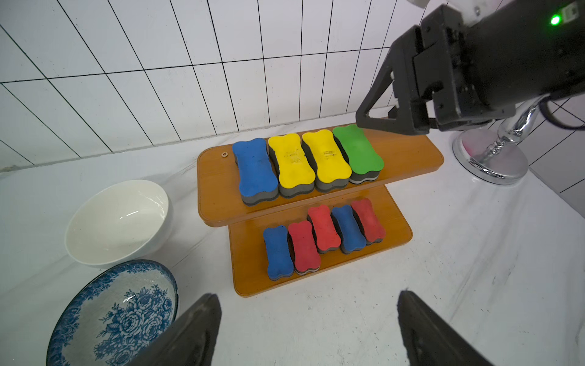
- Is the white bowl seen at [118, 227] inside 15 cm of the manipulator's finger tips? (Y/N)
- N
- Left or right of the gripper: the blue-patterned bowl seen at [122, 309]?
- left
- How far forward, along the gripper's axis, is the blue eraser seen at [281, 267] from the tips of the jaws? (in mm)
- around 141 mm
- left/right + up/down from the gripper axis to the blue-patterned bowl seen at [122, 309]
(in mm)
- 227 mm left / 161 mm down
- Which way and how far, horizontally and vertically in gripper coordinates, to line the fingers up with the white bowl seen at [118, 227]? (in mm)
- 280 mm left / 109 mm down
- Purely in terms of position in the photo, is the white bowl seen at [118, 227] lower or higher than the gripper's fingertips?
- higher
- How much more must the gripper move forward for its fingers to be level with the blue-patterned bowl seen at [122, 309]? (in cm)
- around 10.1 cm
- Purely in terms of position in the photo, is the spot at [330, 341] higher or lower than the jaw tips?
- lower
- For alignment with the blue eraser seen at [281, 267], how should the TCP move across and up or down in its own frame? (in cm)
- 2.9 cm left / 13.6 cm down
